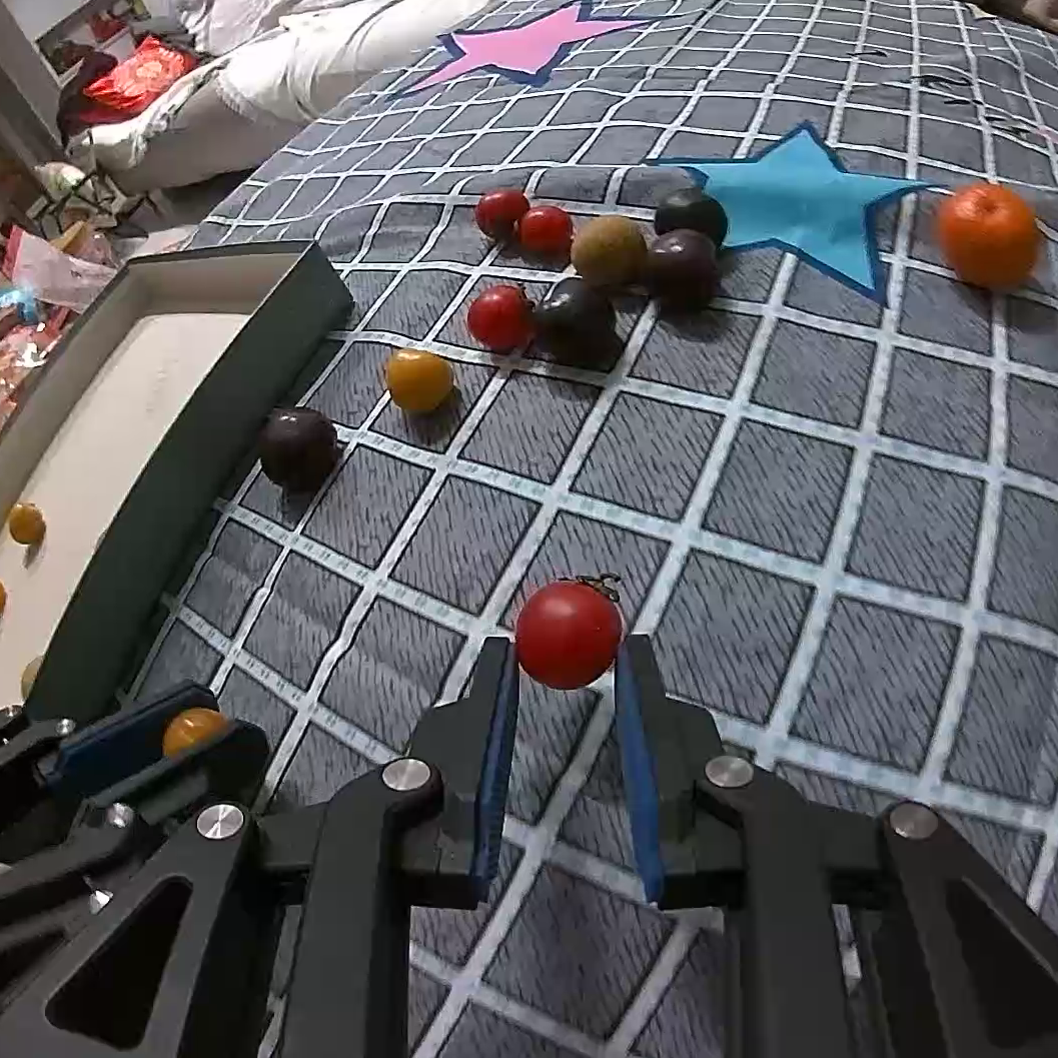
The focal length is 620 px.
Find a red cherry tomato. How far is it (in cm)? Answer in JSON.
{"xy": [569, 625], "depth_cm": 11.7}
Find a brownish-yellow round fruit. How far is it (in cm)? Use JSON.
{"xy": [196, 725], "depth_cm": 13.7}
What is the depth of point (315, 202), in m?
0.325
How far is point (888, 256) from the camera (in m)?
0.188
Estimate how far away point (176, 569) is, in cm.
20.1
